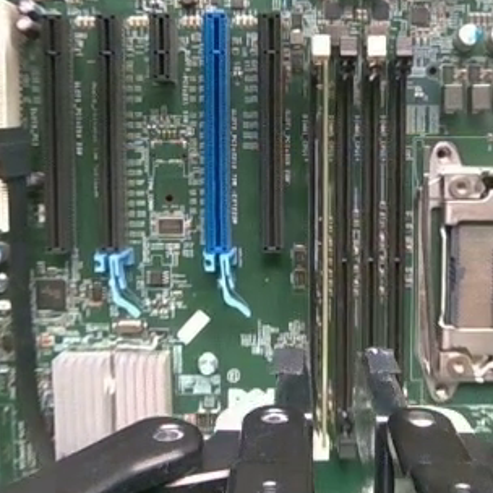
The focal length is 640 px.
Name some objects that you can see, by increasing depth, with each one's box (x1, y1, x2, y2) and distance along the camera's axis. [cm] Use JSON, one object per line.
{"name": "black RAM slot", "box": [97, 16, 128, 251], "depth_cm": 23.8}
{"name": "black RAM slot", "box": [41, 15, 75, 253], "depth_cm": 23.9}
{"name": "black RAM slot", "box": [149, 13, 178, 84], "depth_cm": 24.0}
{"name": "blue expansion slot", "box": [203, 10, 251, 316], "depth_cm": 24.0}
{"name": "silver heatsink", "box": [52, 350, 172, 457], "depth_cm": 24.3}
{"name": "black RAM slot", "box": [258, 13, 285, 253], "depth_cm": 24.4}
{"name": "black RAM slot", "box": [307, 65, 329, 415], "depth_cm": 24.8}
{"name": "black RAM slot", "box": [384, 44, 412, 362], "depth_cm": 24.8}
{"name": "black RAM slot", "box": [331, 55, 357, 443], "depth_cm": 25.0}
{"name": "black RAM slot", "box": [358, 65, 386, 349], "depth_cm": 25.0}

